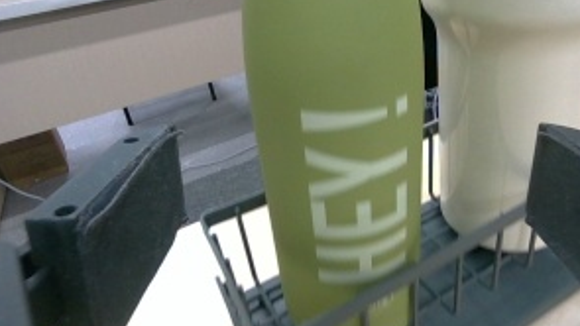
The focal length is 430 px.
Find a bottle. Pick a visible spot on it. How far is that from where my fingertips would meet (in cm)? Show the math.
Where the fingertips would meet: at (358, 142), depth ≈ 11.4 cm
Bottle: at (333, 12), depth ≈ 13.0 cm
Forward = object depth - fingertip depth = 13.0 - 11.4 = 1.6 cm
Right of the fingertips ≈ -0.6 cm
Down from the fingertips ≈ -3.8 cm
Total distance = sqrt(forward^2 + right^2 + down^2) = sqrt(1.6^2 + (-0.6)^2 + (-3.8)^2) = 4.2 cm
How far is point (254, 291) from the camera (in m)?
0.257
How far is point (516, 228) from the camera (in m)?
0.240
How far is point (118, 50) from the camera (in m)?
1.358
